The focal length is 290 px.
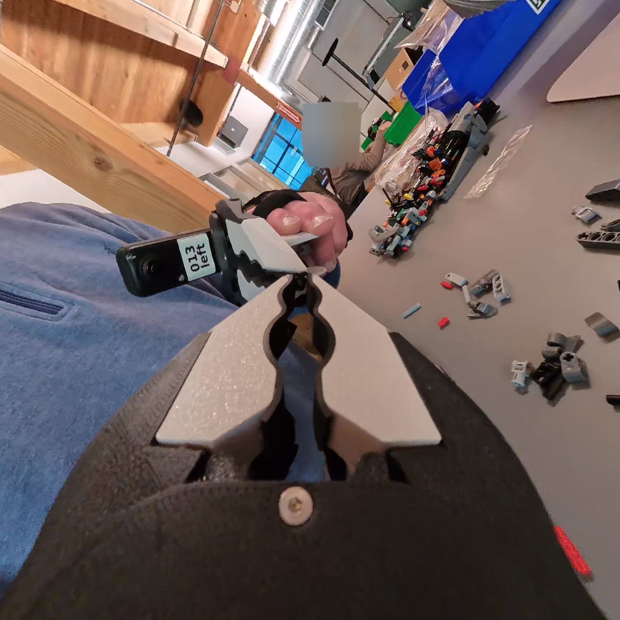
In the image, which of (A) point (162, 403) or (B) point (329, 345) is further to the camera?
(B) point (329, 345)

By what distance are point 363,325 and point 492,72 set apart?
1.946 feet

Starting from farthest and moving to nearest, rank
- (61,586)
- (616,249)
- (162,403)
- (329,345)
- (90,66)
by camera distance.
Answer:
(90,66)
(616,249)
(329,345)
(162,403)
(61,586)

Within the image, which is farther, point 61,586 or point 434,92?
point 434,92

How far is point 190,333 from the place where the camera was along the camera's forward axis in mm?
319

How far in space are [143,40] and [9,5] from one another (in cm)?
153.4

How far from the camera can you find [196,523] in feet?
0.155

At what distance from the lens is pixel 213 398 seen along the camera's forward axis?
0.072 meters

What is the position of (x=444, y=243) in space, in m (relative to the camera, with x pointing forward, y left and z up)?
(0.348, -0.158, 0.079)

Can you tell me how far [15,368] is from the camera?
21.5 centimetres

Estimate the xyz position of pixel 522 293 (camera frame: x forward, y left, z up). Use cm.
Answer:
(22.0, -15.6, 1.3)

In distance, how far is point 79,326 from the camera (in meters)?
0.256

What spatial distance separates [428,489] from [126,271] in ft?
0.825

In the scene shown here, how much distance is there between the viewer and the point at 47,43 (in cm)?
221.2

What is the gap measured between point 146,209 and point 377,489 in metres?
0.951

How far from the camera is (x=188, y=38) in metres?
3.194

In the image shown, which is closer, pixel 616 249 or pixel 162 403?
pixel 162 403

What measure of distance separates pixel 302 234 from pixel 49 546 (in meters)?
0.180

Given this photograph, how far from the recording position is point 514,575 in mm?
44

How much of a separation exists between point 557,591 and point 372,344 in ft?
0.189

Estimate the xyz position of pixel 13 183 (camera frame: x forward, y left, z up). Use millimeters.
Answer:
(2167, 2306, 989)

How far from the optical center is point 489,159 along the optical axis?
1.190ft

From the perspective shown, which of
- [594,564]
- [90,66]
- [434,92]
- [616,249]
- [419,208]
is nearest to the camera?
[594,564]
